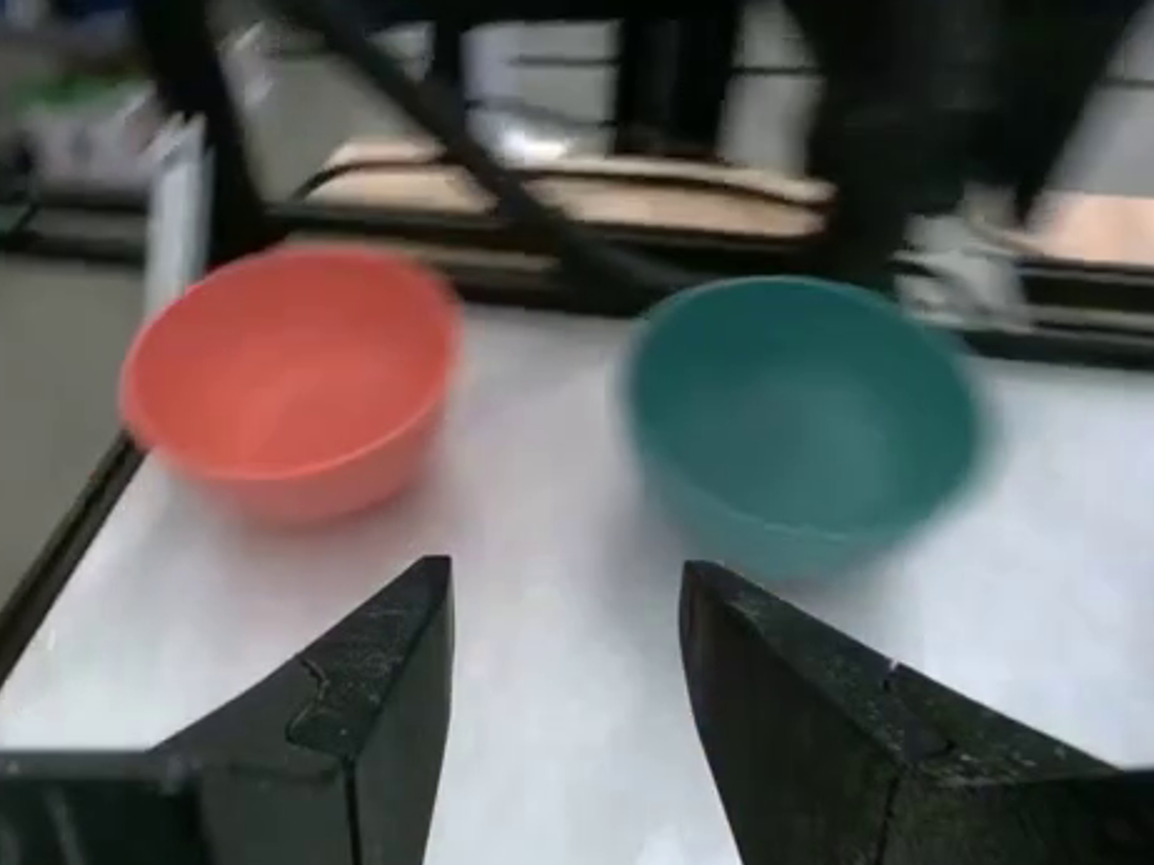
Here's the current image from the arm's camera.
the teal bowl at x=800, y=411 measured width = 0.142 m.
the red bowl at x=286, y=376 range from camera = 0.435 m.
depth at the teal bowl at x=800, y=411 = 0.399 m.
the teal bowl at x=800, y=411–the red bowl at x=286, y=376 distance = 0.266 m.
